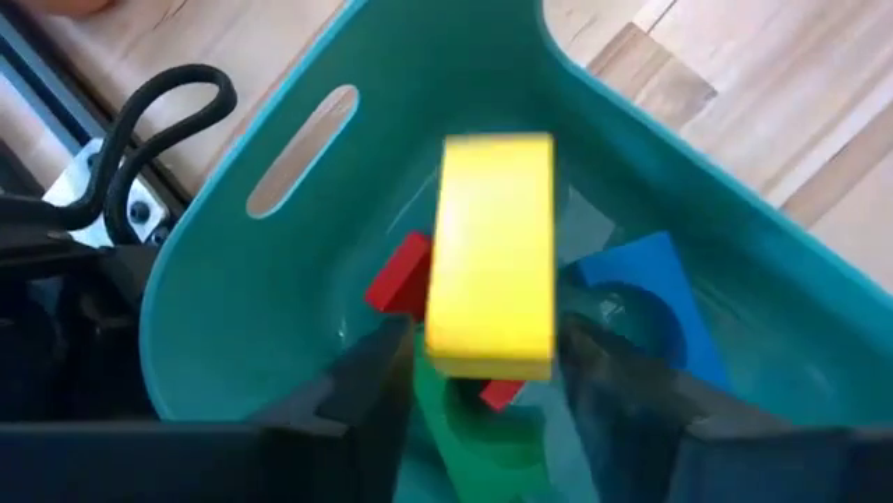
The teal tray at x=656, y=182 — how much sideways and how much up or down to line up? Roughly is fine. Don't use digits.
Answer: Right six centimetres / up three centimetres
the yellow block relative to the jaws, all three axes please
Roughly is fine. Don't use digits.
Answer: Right zero centimetres / up two centimetres / forward one centimetre
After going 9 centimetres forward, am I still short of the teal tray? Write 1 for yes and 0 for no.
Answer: 0
